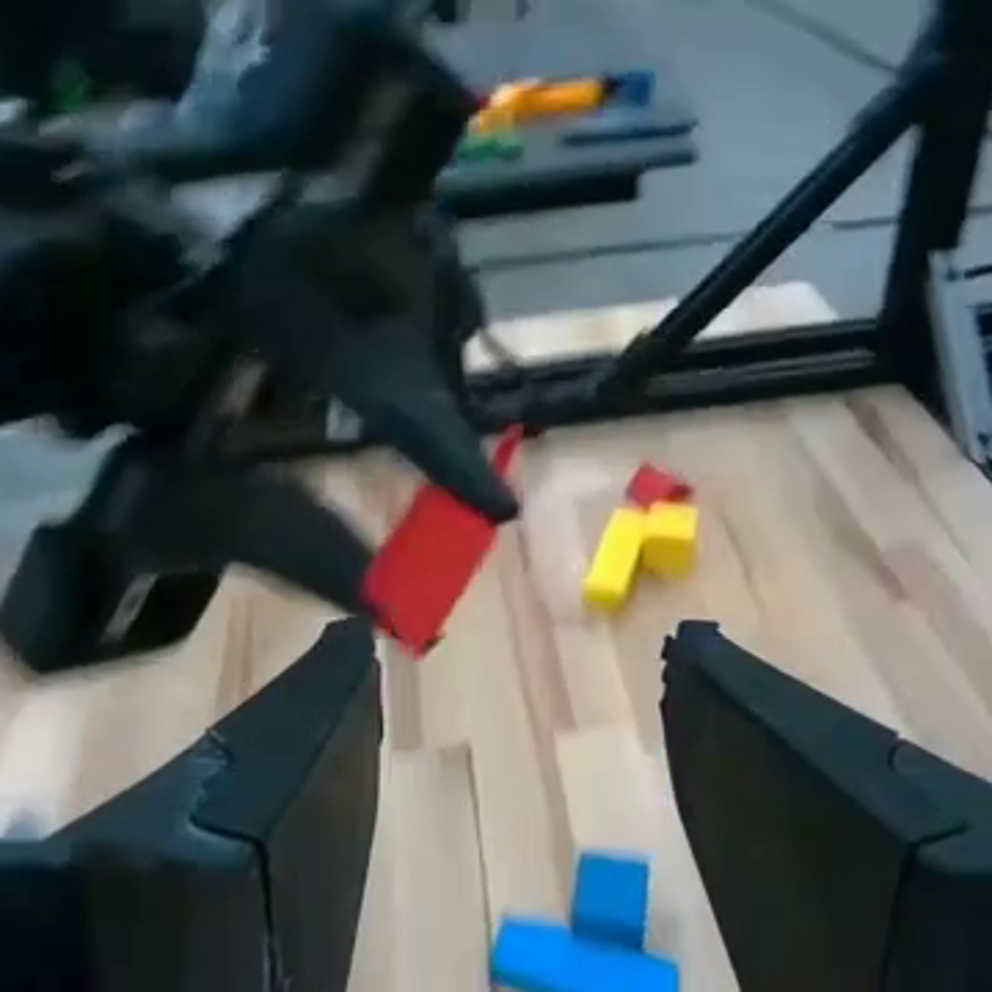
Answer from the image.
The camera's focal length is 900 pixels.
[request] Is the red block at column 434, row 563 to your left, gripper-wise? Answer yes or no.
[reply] Yes.
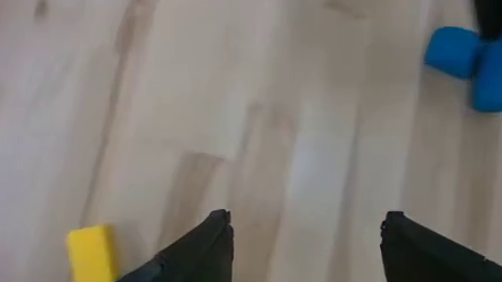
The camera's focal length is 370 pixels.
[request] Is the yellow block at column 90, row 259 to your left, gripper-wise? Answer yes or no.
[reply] Yes.
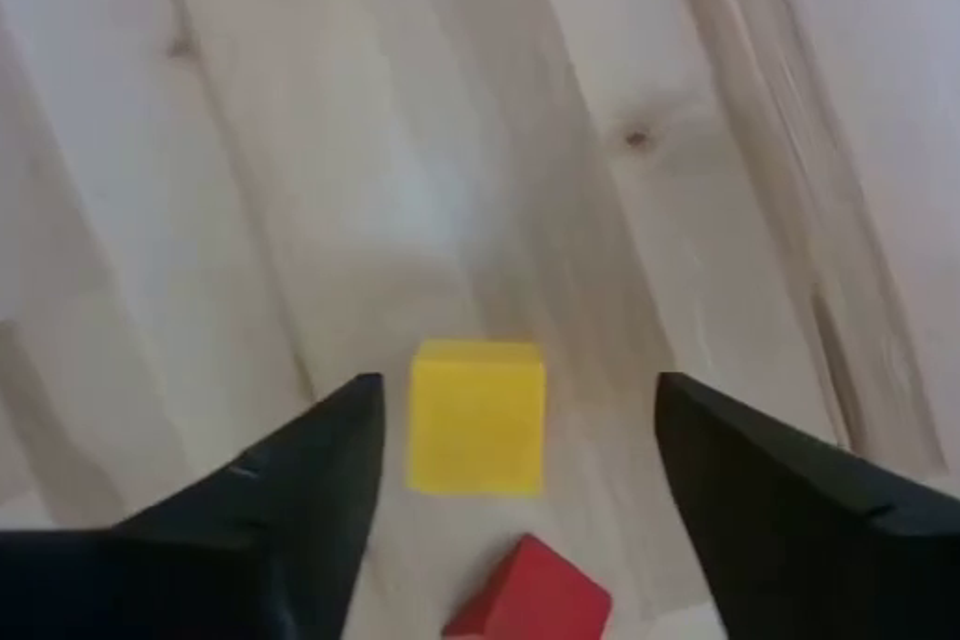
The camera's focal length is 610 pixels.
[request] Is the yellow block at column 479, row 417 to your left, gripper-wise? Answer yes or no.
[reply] Yes.
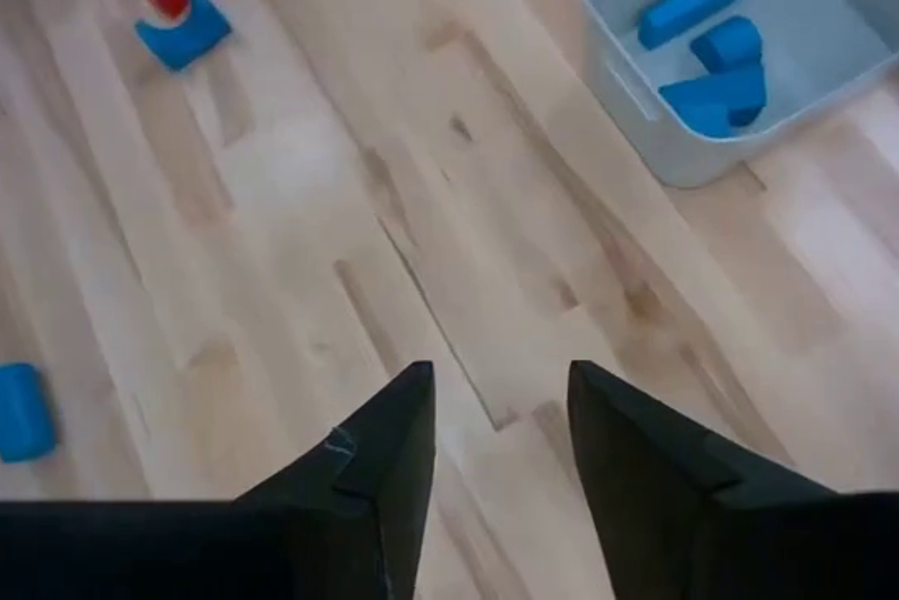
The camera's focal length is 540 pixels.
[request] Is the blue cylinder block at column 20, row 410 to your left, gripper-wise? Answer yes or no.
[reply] Yes.
